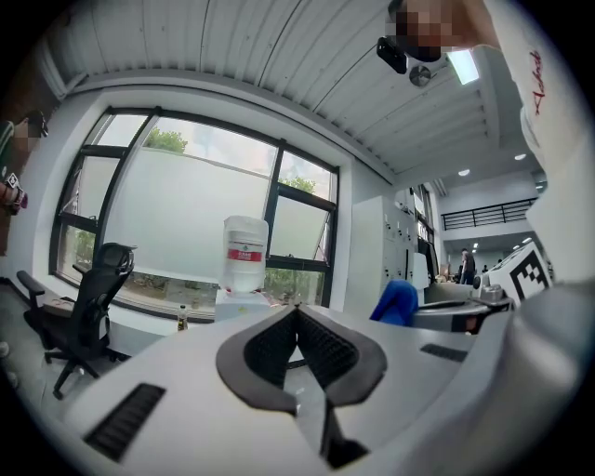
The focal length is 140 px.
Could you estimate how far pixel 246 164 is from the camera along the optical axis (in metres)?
1.44

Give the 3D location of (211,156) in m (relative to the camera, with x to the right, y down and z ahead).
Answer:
(-0.925, -0.878, 1.262)

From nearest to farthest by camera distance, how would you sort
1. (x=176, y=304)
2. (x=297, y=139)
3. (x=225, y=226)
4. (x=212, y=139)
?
1. (x=225, y=226)
2. (x=176, y=304)
3. (x=212, y=139)
4. (x=297, y=139)

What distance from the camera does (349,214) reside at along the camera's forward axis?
166.2 centimetres

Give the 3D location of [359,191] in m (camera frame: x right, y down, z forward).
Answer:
(0.849, -0.620, 1.771)

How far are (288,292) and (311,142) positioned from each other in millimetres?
1929

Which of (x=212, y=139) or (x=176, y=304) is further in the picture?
(x=212, y=139)

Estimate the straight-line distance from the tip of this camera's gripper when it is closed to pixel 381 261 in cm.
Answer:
133.7

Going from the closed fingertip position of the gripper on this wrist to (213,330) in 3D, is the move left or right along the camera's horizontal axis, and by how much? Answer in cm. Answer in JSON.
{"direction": "left", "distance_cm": 5.2}

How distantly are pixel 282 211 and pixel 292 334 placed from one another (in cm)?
156.7

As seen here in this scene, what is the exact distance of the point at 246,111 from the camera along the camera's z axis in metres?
1.17

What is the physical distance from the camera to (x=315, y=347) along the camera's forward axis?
75 millimetres

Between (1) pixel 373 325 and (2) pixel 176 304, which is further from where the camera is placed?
(2) pixel 176 304

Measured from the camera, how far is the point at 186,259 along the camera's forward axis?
43.59 inches

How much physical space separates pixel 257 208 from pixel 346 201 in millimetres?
1113

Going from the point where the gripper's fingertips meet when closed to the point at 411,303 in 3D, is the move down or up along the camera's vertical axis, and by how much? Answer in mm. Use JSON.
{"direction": "down", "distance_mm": 20}

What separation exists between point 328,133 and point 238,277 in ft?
6.15

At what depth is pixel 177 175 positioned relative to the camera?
1.09 m

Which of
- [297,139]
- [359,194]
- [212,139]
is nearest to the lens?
[212,139]

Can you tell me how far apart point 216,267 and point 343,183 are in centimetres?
187.2

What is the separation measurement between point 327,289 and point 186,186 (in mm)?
1982

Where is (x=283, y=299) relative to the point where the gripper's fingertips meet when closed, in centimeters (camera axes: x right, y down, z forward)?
(-18.0, 72.4, 154.4)

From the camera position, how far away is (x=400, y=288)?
12.9cm

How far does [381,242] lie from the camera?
1.22m

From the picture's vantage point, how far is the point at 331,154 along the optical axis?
176.4 cm

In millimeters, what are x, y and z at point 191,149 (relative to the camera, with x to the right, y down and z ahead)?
(-1138, -959, 1163)

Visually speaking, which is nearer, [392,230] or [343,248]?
[392,230]
